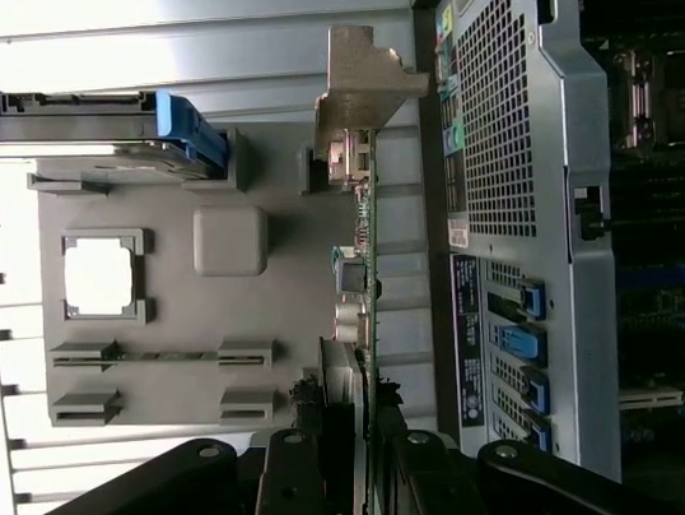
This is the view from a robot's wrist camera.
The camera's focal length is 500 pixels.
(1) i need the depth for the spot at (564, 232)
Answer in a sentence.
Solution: I'd estimate 0.190 m.
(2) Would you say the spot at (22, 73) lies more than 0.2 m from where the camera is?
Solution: yes
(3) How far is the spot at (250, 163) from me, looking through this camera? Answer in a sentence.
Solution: The camera is 0.338 m from the spot at (250, 163).
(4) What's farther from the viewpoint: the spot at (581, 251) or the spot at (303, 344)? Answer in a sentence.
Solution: My answer is the spot at (303, 344).
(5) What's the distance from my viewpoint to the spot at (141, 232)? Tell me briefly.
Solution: About 0.324 m.
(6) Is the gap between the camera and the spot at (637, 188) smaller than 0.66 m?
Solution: yes
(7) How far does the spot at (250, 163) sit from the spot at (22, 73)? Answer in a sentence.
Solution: The distance is about 0.170 m.
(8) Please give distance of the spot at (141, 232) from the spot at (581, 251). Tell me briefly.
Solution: Around 0.259 m, point to point.
